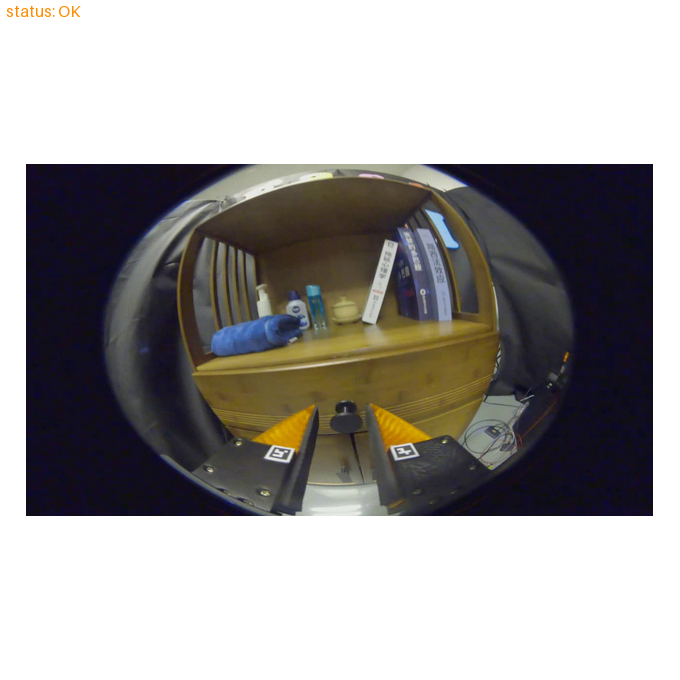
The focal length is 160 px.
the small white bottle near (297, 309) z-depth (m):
0.453
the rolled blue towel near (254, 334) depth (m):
0.241
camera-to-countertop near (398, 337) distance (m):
0.213
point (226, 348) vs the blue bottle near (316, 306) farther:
blue bottle near (316, 306)
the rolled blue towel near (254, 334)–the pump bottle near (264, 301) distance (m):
0.245
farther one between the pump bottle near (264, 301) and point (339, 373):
pump bottle near (264, 301)
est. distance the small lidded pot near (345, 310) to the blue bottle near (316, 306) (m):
0.089
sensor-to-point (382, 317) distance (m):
0.471
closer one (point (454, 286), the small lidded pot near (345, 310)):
point (454, 286)
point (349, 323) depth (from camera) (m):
0.433
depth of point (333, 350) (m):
0.204
